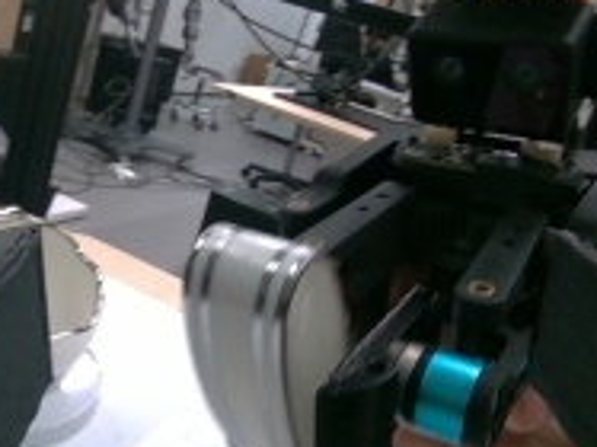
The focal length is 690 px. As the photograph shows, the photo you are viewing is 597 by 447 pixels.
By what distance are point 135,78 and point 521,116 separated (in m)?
3.885

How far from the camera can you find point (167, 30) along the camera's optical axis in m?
4.292

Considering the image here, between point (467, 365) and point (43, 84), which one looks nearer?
point (467, 365)

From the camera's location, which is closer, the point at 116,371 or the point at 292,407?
the point at 292,407

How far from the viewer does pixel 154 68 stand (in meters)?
4.184

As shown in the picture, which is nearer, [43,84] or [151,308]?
[151,308]

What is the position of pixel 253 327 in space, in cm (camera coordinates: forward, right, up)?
(11.0, -0.7, -1.7)

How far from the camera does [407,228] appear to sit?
19.4 centimetres

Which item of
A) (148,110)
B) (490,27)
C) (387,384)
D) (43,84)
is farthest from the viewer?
(148,110)

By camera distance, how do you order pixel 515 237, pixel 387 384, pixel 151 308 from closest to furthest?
pixel 387 384, pixel 515 237, pixel 151 308

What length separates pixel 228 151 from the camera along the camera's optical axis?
15.164 ft

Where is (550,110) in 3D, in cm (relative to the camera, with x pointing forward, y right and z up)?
(19.4, 6.7, 3.0)

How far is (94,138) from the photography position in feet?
11.738

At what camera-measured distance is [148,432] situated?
47.7 cm

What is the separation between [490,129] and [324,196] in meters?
0.057

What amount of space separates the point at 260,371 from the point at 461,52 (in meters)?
0.121

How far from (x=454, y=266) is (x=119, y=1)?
3803 mm

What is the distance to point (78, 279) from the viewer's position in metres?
0.485

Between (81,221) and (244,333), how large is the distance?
257.2 centimetres

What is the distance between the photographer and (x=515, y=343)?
0.140 metres

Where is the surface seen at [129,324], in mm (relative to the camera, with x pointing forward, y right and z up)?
(620, -156, -92)

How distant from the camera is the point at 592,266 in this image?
0.295 ft

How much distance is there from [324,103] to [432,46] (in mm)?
2163
